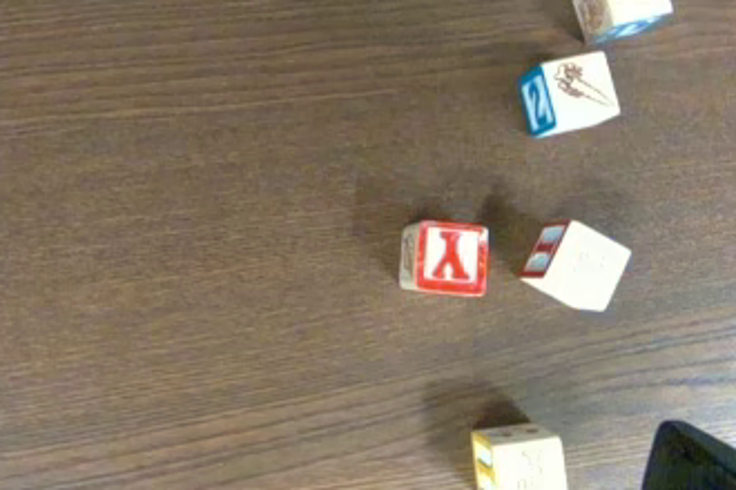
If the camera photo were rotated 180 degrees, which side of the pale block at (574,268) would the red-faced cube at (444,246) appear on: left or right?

right

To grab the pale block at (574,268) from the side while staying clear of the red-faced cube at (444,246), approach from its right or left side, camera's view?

right

